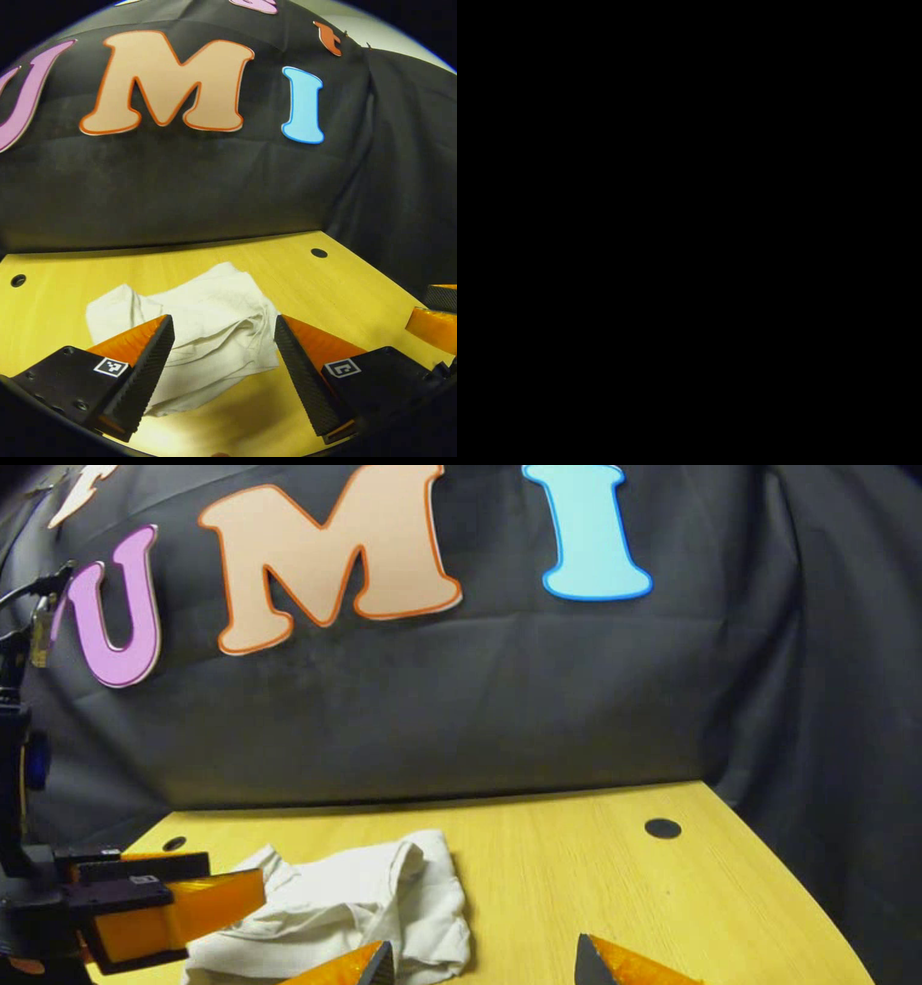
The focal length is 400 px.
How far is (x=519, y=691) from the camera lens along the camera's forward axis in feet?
1.833

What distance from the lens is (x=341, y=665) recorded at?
1.822 feet

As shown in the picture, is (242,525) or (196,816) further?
(196,816)

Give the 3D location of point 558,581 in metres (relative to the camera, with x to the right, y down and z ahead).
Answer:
(0.134, -0.236, 0.513)

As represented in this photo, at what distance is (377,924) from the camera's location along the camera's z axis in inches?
11.85

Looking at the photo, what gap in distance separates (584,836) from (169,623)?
2.515 ft

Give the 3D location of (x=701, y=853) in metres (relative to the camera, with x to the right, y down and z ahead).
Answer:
(0.313, 0.176, 0.406)

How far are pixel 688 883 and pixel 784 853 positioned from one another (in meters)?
0.382

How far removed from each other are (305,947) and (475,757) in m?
0.394

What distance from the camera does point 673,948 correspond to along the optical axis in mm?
275

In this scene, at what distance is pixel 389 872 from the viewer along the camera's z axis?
0.360 meters

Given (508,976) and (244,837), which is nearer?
(508,976)

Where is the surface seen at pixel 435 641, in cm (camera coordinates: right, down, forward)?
(-3.7, -13.6, 54.7)

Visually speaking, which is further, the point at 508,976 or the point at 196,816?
the point at 196,816

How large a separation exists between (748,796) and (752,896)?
311mm

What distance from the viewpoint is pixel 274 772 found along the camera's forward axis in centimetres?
62.5

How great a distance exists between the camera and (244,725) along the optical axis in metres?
0.586

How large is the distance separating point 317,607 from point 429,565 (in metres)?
0.172

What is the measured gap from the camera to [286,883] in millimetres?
407

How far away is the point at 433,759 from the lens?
60.3 centimetres

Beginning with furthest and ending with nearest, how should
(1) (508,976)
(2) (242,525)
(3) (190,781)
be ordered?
1. (3) (190,781)
2. (2) (242,525)
3. (1) (508,976)

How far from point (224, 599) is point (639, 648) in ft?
2.075

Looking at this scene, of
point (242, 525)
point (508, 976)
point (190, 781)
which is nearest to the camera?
point (508, 976)
